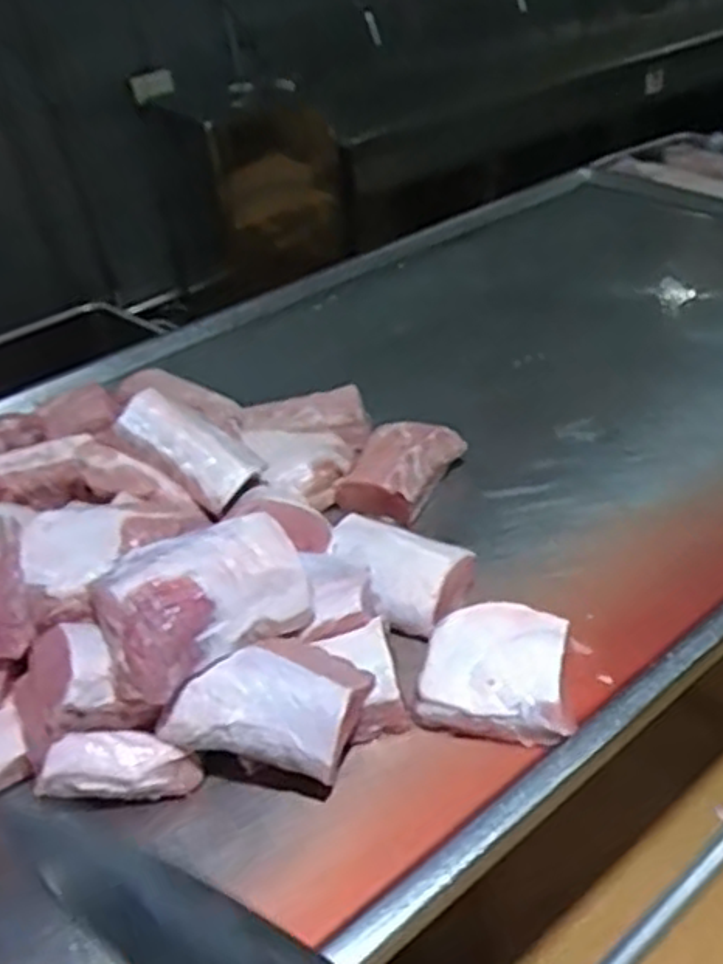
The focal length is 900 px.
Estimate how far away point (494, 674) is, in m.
0.87
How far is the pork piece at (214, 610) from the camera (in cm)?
84.7
